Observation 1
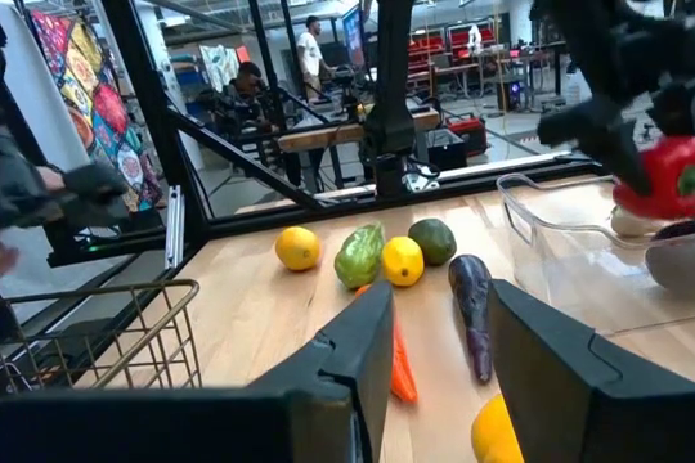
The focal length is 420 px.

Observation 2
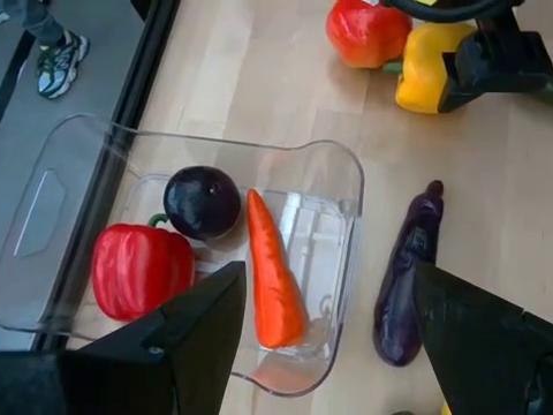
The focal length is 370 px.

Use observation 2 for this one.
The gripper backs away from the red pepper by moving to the right.
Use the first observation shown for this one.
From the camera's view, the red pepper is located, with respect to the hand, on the right.
